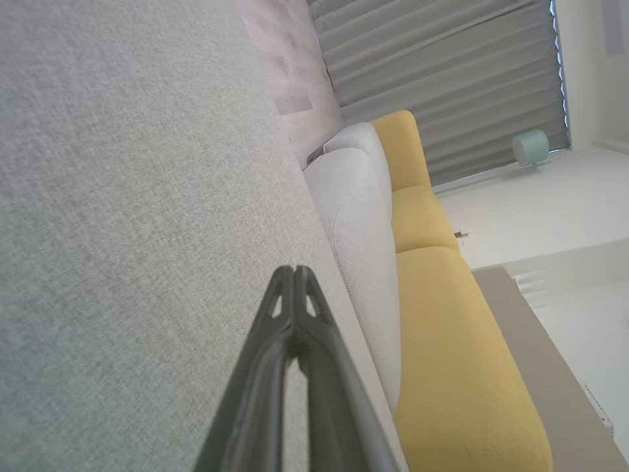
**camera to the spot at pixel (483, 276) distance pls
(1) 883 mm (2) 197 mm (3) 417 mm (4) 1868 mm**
(4)

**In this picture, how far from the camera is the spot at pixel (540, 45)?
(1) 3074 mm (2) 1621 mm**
(1)

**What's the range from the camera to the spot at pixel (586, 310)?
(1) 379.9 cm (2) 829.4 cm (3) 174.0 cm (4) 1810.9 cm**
(3)

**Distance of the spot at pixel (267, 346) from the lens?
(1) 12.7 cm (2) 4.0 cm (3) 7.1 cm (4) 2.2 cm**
(3)

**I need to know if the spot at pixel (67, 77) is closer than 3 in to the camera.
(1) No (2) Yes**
(1)

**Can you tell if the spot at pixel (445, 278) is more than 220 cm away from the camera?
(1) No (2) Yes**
(1)

